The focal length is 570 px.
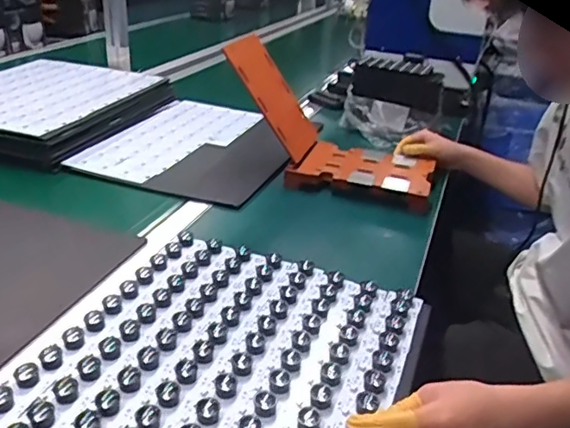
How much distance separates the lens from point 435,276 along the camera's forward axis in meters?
1.031

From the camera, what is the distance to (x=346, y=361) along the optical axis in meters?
0.609

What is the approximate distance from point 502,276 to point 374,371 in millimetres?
492

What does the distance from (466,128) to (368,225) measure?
97.2 cm

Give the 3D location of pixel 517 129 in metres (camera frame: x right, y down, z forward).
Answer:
(0.806, -0.292, 1.980)

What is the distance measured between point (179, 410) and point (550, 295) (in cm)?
65.8

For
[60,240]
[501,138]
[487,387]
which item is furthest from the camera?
[501,138]

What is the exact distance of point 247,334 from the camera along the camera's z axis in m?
0.637

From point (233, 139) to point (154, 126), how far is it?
18.6 cm

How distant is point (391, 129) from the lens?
1.266 m

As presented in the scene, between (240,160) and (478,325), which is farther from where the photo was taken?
(240,160)

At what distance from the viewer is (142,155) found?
42.80 inches

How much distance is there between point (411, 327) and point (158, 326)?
0.293m

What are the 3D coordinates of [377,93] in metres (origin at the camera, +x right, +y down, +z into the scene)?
(0.212, -0.275, 1.305)

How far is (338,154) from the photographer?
108.5cm

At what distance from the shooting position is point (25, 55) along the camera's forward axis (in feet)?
5.952

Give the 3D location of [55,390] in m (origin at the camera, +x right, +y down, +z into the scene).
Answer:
(-0.214, 0.165, 0.535)

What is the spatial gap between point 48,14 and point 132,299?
166.0 cm

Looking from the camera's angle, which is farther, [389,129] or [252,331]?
[389,129]

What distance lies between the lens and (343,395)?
1.865ft

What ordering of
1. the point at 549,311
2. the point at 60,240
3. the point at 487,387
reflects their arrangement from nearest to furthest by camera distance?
the point at 487,387, the point at 60,240, the point at 549,311

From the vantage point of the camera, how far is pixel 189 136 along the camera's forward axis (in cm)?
119.8

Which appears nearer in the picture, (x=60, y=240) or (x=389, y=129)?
(x=60, y=240)
